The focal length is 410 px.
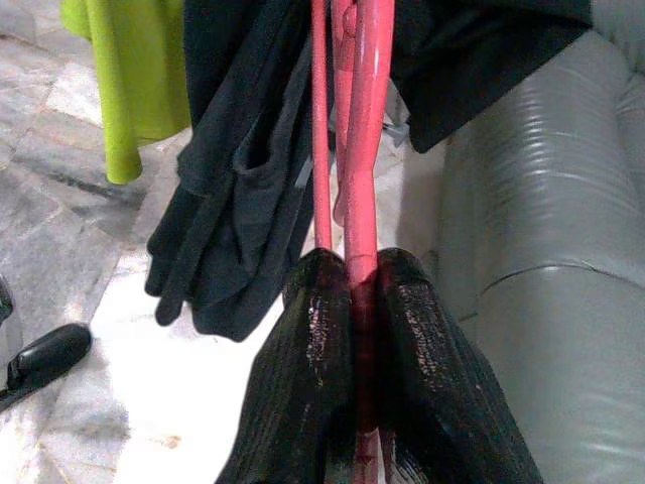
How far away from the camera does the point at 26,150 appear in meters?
0.81

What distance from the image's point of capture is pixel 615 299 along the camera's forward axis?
1.634 ft

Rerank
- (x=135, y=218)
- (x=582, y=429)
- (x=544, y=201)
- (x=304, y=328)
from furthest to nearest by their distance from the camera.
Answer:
(x=135, y=218), (x=544, y=201), (x=582, y=429), (x=304, y=328)

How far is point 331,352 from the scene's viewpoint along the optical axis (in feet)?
0.21

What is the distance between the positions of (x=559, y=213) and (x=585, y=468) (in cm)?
31.1

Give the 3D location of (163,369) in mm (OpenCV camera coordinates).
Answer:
(-268, 223, 687)

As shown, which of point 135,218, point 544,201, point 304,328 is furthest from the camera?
point 135,218

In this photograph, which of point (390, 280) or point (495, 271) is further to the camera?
point (495, 271)

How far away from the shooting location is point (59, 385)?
63.7 centimetres

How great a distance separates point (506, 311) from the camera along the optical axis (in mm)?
546

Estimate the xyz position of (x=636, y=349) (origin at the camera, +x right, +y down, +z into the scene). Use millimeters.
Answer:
(368, 130, 472)

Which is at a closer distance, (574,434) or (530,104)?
(574,434)

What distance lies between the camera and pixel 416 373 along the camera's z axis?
6.0 centimetres

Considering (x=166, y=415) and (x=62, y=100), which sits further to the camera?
(x=62, y=100)

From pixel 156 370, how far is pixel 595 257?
0.68 meters

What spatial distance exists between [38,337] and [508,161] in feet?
2.67

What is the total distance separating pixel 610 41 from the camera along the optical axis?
79.5 centimetres

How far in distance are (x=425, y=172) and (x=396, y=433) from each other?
40.87 inches

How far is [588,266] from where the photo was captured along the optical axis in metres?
0.52

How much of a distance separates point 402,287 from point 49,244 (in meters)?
0.83

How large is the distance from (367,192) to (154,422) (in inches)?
27.43

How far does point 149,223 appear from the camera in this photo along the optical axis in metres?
0.80

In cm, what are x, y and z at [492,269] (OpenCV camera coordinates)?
(25.1, 4.7, 59.7)
